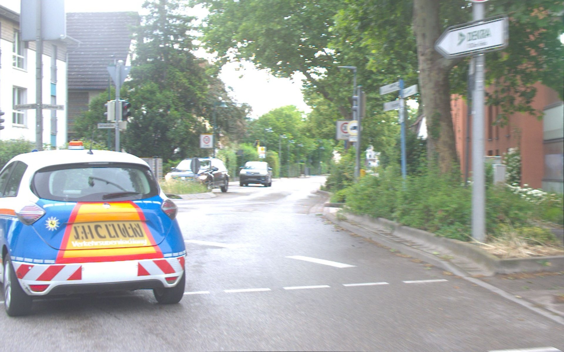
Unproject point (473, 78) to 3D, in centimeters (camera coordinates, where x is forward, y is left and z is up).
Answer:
(2153, -413, 200)

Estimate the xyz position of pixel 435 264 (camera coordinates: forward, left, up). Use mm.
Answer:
(12865, -1989, -1166)

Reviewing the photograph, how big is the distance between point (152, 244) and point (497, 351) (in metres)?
3.24

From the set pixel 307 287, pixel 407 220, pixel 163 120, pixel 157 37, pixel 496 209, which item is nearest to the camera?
pixel 307 287

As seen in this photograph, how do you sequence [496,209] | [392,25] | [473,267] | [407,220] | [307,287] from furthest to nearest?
[392,25] → [407,220] → [496,209] → [473,267] → [307,287]

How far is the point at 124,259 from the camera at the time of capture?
8.80 m

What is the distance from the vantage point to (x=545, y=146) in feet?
136

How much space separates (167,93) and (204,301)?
53071 millimetres

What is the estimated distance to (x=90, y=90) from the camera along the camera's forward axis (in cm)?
6627

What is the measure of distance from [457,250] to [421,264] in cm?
61

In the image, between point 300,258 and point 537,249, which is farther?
point 300,258

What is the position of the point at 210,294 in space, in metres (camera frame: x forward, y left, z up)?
(10.61, 0.73, -1.28)

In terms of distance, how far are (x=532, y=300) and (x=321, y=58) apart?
40089mm

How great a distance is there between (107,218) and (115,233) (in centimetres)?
15

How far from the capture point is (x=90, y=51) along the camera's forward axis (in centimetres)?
6780

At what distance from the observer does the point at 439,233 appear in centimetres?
1439

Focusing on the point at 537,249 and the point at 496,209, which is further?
the point at 496,209

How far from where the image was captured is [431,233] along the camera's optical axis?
14632 millimetres

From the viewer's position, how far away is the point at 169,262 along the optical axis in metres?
8.98

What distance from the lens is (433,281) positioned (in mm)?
11312

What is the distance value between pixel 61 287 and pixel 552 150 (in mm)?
35244

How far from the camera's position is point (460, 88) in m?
21.1

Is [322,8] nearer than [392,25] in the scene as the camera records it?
No
